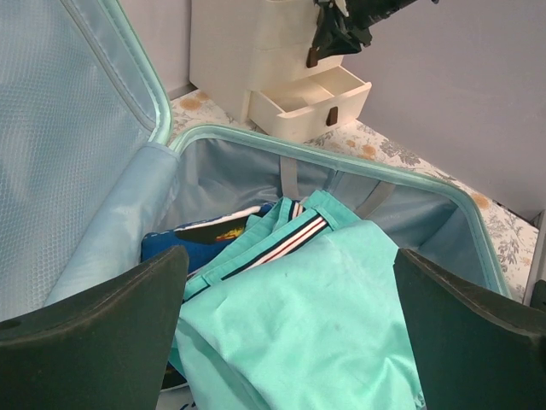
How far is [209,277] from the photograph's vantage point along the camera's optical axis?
1.022ft

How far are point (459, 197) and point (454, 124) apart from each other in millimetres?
304

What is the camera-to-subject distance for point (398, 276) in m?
0.140

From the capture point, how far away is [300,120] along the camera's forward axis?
656 mm

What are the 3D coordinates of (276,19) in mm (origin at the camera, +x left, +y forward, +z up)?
(-7, 572, 289)

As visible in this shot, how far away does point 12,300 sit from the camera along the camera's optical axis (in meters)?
0.274

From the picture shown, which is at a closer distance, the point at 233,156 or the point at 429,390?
the point at 429,390

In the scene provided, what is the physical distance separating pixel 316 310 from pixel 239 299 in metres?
0.068

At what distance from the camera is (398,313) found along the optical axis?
13.07 inches

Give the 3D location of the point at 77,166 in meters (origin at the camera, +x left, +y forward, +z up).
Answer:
(0.181, 0.352, 0.036)

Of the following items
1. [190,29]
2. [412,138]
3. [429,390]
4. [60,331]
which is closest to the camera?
[60,331]

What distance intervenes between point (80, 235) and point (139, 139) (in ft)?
0.480

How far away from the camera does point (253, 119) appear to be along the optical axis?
698mm

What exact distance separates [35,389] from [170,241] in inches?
12.56

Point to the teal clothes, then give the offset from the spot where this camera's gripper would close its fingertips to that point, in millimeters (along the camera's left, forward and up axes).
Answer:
[310, 317], offset (-24, 154, -73)

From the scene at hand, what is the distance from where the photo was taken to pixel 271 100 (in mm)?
631

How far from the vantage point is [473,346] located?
82 millimetres

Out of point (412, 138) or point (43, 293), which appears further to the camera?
point (412, 138)
